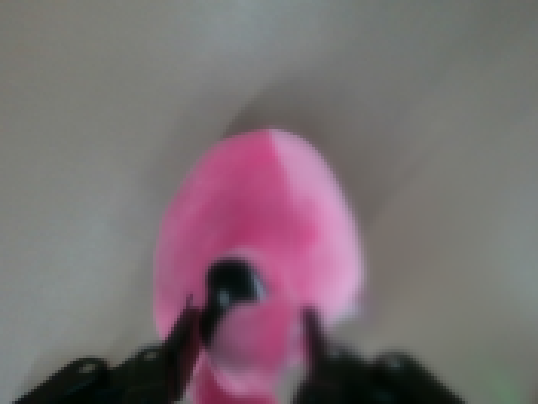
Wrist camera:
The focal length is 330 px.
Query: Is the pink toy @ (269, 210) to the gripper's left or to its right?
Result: right
